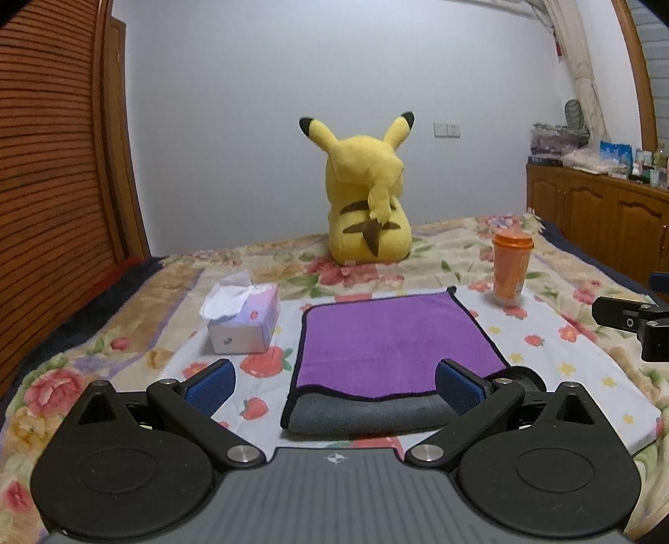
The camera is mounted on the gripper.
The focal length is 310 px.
Measure how far the surface at <186, 162> and the surface at <131, 369> are from each other.
a. 1.6 m b. 0.8 m
-> a. 1.6 m
Camera distance of the surface at <186, 162>?
a. 0.4 m b. 0.8 m c. 1.6 m
-> c. 1.6 m
Tell me the distance between the camera and the surface at <345, 89>.
a. 0.7 m b. 1.5 m
-> b. 1.5 m
Estimate how far from the lens the surface at <112, 335> is.
a. 1.8 m b. 1.0 m c. 0.5 m
-> c. 0.5 m
What's the distance from my viewpoint to the surface at <172, 237>?
a. 1.8 m b. 3.6 m c. 0.9 m d. 7.2 m
-> a. 1.8 m
